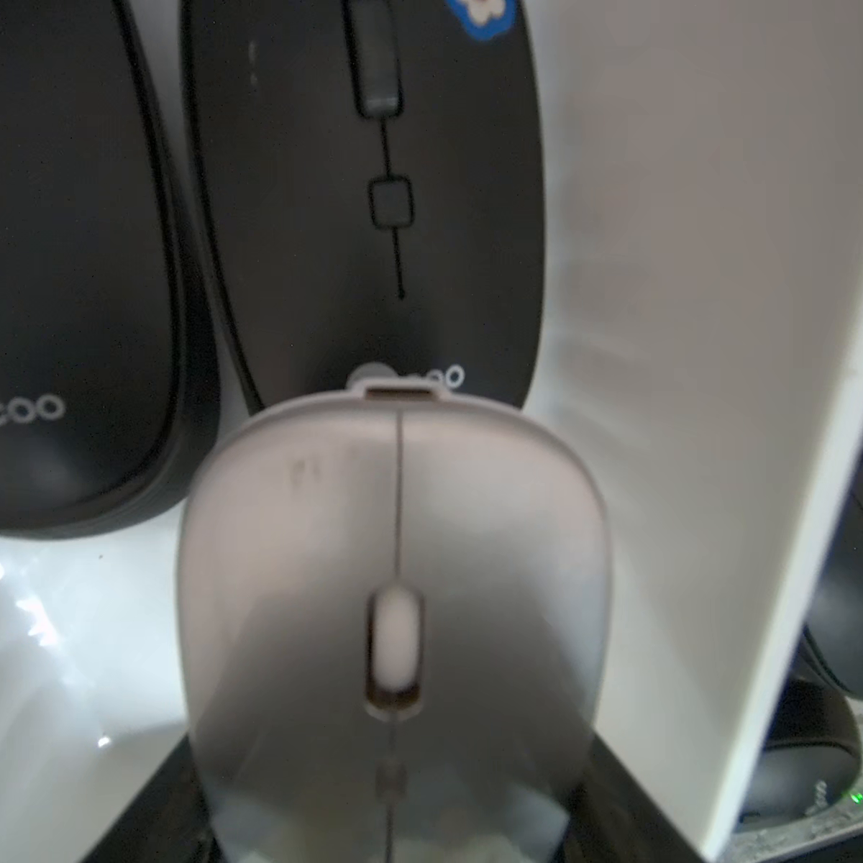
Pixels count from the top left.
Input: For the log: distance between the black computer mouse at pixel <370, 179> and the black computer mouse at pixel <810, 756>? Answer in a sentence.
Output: The segment joining the black computer mouse at pixel <370, 179> and the black computer mouse at pixel <810, 756> has a length of 240mm.
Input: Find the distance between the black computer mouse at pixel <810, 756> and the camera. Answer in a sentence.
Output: From the lens, the black computer mouse at pixel <810, 756> is about 178mm away.
